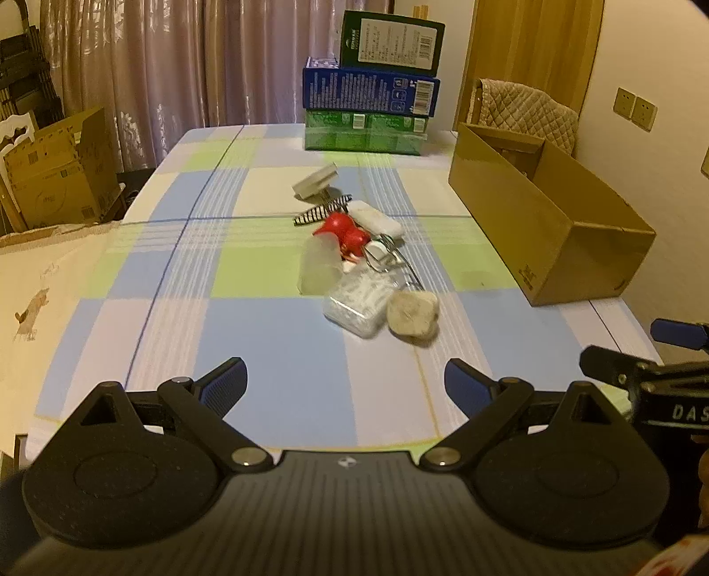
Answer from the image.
Find the distance between the frosted plastic cup at pixel (x=317, y=266) and the checked tablecloth at pixel (x=274, y=337). Report lengths in centimetres.
=> 9.4
Is pixel (x=539, y=370) more than 76 cm from where the picture was taken? (Y/N)
=> N
From the camera, how far is the checked tablecloth at pixel (x=274, y=337) in centimetres?
=> 32.8
Is the open brown cardboard box at pixel (x=545, y=231) in front of pixel (x=491, y=467), as seen from the camera? (Y/N)
=> N
The white bar at pixel (x=377, y=219) — depth in centimetres?
=> 45.8
Ranking the grey-white block at pixel (x=315, y=181) and the red toy at pixel (x=343, y=232) by distance from the camera, which comes out farther?
=> grey-white block
